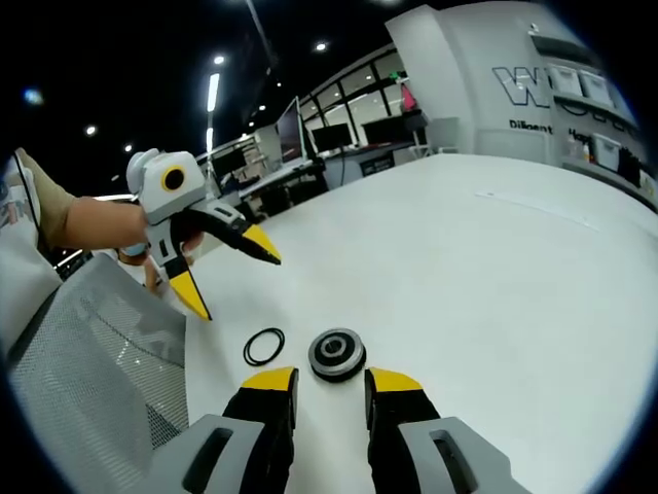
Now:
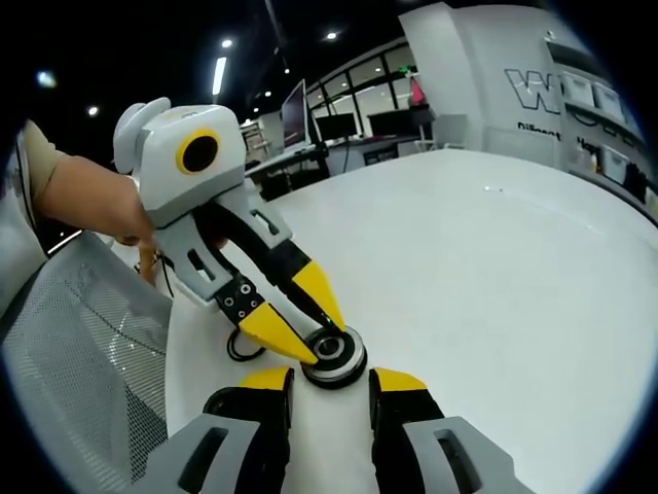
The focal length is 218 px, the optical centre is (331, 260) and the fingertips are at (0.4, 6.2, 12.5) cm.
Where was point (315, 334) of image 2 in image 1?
[321, 336]
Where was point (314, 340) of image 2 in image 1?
[320, 341]
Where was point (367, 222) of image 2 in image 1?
[364, 234]
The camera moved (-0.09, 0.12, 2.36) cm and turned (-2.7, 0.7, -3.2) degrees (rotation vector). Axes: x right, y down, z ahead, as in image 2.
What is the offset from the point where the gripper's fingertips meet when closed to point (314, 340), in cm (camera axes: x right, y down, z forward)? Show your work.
In image 1: (320, 341)
Lens distortion: small
With the camera's turn undone = (320, 341) rotated by (2.7, -0.7, 3.2) degrees = (313, 329)
Parallax in y = 329 - 340 = -11 px
Pixels from centre = 329 - 260 = 69 px
Depth = (focal length * move down - pixels from centre * move ahead) / parallax = (218 * 0.12 - 69 * 2.36) / (-11) = (26.16 - 162.84) / (-11) = -136.68 / (-11) = 12.4 cm
Right of the camera ≈ -1.1 cm
Down from the camera ≈ 4.8 cm
Offset = (right, down, depth) - fingertips = (-1.1, 4.8, 12.4) - (0.4, 6.2, 12.5) = (-1.5, -1.4, -0.1) cm
Would the fingertips close on that exact spot? maybe
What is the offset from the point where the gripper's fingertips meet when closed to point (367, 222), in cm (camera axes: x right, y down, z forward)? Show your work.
In image 1: (364, 234)
Lens distortion: small
With the camera's turn undone = (364, 234) rotated by (2.7, -0.7, 3.2) degrees = (363, 225)
Parallax in x = 363 - 367 = -4 px, too small to triangulate
Depth by eye ≈ 31.2 cm
Right of the camera = (x - centre x) * depth / focal length = (367 - 331) * 31.2 / 218 = 5.2 cm
Down from the camera = (y - centre y) * depth / focal length = (222 - 260) * 31.2 / 218 = -5.4 cm
Offset = (right, down, depth) - fingertips = (5.2, -5.4, 31.2) - (0.4, 6.2, 12.5) = (4.8, -11.6, 18.7) cm
Would the fingertips close on that exact spot? no
